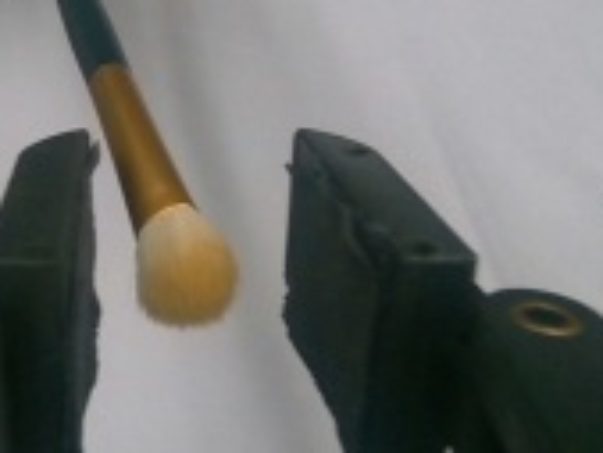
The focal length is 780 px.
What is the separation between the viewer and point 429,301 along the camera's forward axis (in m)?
0.079

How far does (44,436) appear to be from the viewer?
0.076m

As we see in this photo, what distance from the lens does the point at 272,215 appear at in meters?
0.256

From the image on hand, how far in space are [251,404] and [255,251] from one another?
4.7 cm

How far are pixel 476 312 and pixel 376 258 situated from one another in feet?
0.033

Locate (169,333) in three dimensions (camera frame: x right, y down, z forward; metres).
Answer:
(-0.040, 0.032, 0.233)

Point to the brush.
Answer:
[126,137]

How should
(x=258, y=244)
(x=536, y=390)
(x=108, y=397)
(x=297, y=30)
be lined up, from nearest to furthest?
(x=536, y=390) → (x=108, y=397) → (x=258, y=244) → (x=297, y=30)

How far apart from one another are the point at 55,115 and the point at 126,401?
0.329ft

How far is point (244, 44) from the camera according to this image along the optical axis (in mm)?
283

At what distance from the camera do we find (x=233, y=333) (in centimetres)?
23.7

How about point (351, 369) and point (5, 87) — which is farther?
point (5, 87)

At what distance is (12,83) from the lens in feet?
0.849

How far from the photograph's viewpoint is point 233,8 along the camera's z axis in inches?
11.38

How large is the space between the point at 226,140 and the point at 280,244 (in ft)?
0.134

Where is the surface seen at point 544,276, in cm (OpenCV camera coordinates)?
(7.2, 1.4, 26.3)

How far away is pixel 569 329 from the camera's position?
0.250 feet

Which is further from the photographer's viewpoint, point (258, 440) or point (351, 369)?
point (258, 440)
